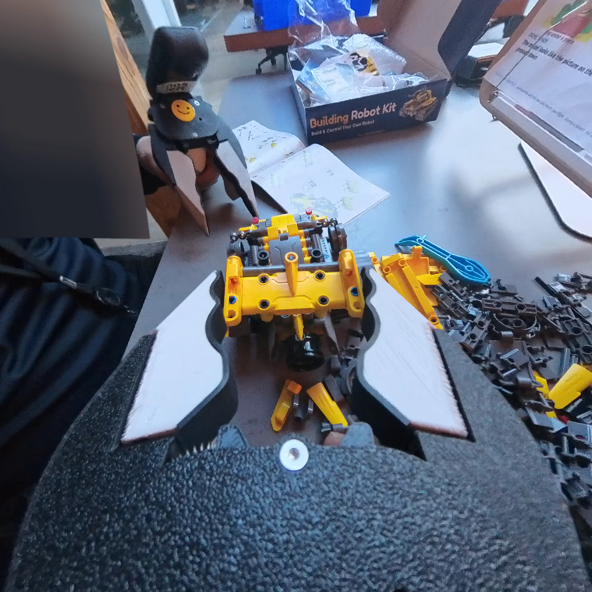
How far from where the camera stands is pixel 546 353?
8.12 inches

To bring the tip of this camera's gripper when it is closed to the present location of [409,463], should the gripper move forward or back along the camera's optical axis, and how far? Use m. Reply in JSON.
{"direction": "back", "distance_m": 0.102}

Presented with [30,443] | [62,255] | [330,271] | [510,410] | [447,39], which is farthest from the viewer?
[447,39]

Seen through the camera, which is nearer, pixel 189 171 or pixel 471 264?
pixel 471 264

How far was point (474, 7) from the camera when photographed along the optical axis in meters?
0.32

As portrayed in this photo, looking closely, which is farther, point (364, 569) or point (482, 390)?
point (482, 390)

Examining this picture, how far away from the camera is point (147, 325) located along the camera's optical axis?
0.868ft

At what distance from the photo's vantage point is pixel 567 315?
0.709 ft

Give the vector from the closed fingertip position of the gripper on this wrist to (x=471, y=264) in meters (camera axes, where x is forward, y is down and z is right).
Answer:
(0.094, -0.017, 0.175)

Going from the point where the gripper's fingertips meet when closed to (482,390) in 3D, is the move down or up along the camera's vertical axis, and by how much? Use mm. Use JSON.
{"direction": "down", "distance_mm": 40}

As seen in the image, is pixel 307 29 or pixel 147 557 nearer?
pixel 147 557

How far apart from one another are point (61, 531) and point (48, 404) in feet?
0.92

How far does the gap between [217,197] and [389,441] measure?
39.4 cm

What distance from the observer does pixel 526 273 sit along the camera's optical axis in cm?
25.2

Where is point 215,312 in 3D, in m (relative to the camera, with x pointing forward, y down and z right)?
(0.099, 0.006, -0.032)

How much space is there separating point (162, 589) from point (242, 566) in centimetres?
1.1

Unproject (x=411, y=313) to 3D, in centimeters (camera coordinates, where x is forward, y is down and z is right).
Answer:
(9.8, 0.7, 4.6)

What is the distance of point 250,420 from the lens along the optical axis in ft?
0.66

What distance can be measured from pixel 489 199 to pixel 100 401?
41.9 centimetres

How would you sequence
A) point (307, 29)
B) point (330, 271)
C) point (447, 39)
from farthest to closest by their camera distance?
point (307, 29) → point (447, 39) → point (330, 271)

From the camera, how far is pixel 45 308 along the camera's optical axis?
9.76 inches

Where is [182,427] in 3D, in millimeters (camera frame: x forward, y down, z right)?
(60, 32, -28)

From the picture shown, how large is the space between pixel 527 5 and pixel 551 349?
0.90 m

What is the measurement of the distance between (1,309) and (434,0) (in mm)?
768

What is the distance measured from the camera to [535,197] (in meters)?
0.31

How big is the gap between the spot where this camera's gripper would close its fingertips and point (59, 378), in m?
0.27

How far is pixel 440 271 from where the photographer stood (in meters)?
0.26
